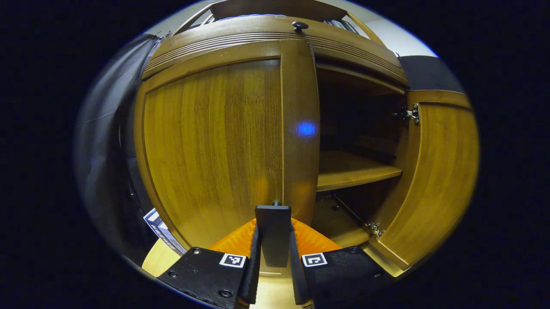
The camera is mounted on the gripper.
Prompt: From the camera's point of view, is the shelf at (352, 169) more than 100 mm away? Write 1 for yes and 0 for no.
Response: 1

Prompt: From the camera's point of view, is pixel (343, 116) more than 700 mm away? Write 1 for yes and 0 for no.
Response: 0

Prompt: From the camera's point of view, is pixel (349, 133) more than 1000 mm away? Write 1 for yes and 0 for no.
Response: 0

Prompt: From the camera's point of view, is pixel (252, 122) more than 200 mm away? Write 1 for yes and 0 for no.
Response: 0

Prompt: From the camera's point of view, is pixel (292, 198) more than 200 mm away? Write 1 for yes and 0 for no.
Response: 0

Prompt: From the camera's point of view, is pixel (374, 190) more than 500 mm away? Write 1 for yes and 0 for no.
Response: 0

